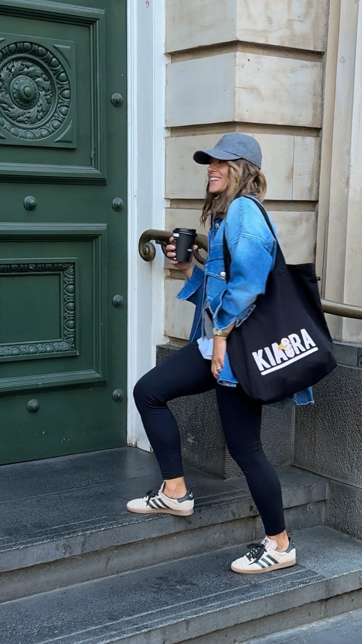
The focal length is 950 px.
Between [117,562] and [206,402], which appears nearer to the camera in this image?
[117,562]

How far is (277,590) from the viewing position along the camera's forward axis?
13.2ft

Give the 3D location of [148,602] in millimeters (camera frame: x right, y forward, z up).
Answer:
(-133, 3812, -1130)

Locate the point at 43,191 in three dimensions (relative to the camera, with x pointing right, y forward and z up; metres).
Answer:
(-0.71, 4.98, 0.68)

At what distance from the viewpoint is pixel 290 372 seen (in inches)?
154

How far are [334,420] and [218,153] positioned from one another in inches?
63.5

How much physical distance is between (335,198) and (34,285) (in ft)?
5.35

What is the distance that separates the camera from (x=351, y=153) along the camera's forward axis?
15.6ft

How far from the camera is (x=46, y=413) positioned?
5099 millimetres

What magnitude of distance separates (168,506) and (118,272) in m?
1.59

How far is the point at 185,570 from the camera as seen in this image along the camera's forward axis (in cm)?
416

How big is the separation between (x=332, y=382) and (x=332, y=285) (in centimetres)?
53

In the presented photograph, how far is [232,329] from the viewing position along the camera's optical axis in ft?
12.8

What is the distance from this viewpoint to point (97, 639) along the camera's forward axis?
350cm

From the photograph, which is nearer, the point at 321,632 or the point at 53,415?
the point at 321,632

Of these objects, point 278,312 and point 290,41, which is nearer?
point 278,312

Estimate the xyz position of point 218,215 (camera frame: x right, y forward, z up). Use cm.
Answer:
(16, 402, 45)

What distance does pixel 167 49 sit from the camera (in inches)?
202

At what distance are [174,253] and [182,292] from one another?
190 mm

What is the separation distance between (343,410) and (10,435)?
1.73 meters

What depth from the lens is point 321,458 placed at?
16.1 feet
